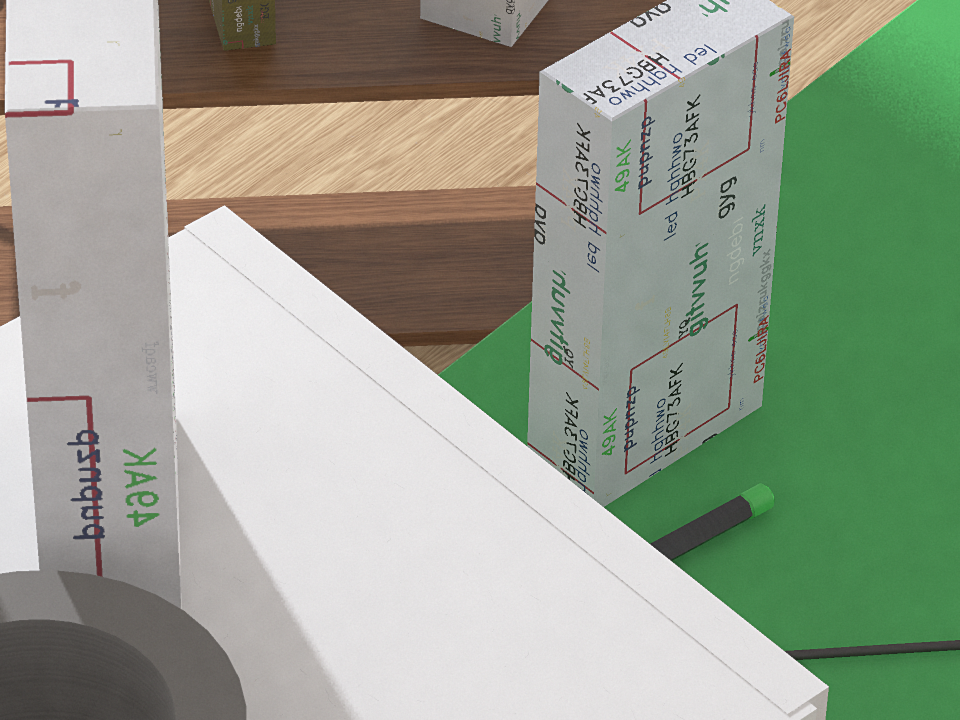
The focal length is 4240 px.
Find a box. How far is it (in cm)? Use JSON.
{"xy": [95, 286], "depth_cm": 109.7}
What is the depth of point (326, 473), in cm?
124.1
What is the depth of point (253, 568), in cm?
121.1
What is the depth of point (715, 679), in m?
1.18
